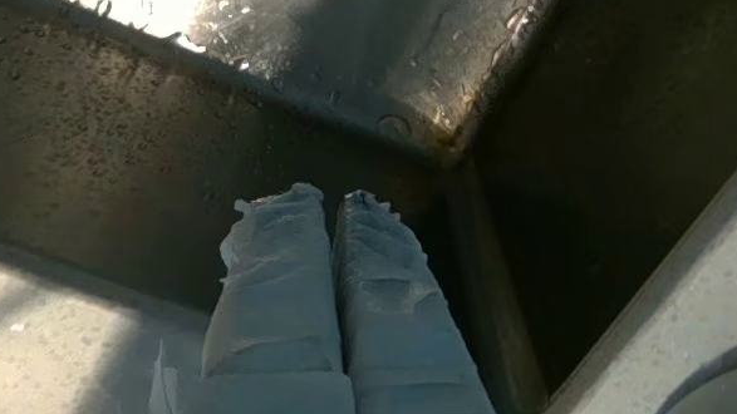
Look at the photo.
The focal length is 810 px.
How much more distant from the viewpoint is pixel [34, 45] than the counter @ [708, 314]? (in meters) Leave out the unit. 0.11
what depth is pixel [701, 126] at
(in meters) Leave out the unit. 0.30
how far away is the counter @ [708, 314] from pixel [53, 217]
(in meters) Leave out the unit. 0.24
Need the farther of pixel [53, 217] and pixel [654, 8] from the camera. pixel [654, 8]
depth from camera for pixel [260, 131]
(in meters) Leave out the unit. 0.44
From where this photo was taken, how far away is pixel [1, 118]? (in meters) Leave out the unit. 0.34
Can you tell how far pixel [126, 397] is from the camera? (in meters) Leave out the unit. 0.30
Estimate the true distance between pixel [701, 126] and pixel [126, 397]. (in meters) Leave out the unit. 0.23
